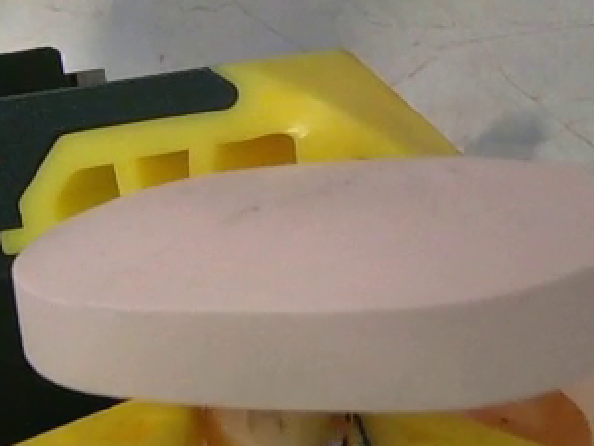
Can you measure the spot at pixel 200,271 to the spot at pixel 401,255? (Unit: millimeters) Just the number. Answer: 16
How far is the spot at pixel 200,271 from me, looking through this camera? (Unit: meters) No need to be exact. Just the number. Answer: 0.06
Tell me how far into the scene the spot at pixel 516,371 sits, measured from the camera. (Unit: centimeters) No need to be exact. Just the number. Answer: 6
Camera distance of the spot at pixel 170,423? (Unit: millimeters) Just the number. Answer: 82
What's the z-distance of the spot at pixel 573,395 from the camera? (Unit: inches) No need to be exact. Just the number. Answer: 3
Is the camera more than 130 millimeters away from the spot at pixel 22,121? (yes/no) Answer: no
